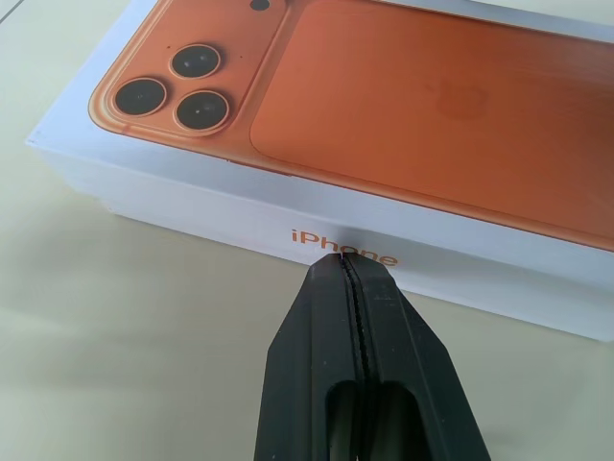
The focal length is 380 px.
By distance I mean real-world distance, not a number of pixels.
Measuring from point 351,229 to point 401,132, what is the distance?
2.9cm

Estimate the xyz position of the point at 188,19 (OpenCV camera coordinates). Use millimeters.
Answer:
(-37, -66, 116)

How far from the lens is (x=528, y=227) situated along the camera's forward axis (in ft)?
0.283

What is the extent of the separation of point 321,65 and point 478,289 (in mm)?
76

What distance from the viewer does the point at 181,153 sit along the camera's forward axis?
9.6 centimetres

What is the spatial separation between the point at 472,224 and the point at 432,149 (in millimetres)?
21

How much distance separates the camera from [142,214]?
0.121 metres

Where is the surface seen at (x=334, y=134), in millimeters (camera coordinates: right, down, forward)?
(7, -25, 96)

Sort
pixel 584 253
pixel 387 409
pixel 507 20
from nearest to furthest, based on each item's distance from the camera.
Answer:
1. pixel 387 409
2. pixel 584 253
3. pixel 507 20

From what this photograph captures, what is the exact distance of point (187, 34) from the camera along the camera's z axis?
0.113 m

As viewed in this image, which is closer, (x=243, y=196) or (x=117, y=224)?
(x=243, y=196)

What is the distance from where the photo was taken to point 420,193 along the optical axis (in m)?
0.090

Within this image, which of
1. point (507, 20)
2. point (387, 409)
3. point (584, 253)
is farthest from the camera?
point (507, 20)

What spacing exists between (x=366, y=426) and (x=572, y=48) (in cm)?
12.3

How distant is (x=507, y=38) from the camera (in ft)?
0.368

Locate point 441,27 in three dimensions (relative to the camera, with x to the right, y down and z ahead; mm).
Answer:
(41, -62, 113)

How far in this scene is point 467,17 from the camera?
4.54 inches

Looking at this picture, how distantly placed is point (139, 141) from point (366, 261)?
66 mm

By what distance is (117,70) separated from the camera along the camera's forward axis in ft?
0.355

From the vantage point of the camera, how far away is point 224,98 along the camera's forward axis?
0.336 ft

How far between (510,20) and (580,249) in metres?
0.077

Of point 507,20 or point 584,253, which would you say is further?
point 507,20
